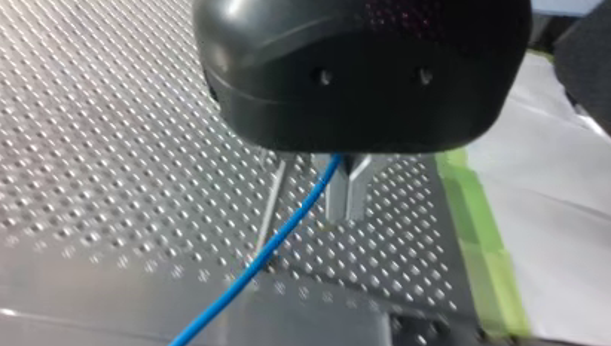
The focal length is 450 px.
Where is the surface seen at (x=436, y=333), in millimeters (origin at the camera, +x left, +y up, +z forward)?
(-104, -128, 355)

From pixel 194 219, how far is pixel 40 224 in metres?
0.114

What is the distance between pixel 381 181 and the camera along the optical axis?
19.04 inches

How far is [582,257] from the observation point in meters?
0.480

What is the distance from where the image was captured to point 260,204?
0.419m

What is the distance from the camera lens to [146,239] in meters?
0.363

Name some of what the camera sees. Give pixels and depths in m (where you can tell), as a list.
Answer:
- blue cable (275, 245)
- thin plain post (269, 207): 0.328 m

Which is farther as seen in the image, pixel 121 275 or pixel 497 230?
pixel 497 230

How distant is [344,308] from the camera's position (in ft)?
1.180

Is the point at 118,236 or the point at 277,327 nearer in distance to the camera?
the point at 277,327

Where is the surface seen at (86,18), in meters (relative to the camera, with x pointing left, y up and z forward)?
(0.270, 0.191, 0.571)

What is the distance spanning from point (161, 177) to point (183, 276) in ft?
0.355

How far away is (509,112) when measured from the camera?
70.0 cm

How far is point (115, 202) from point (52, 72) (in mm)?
197

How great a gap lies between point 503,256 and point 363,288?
0.534 ft

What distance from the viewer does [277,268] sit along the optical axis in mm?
372

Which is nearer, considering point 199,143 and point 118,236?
point 118,236

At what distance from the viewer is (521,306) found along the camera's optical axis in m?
0.404
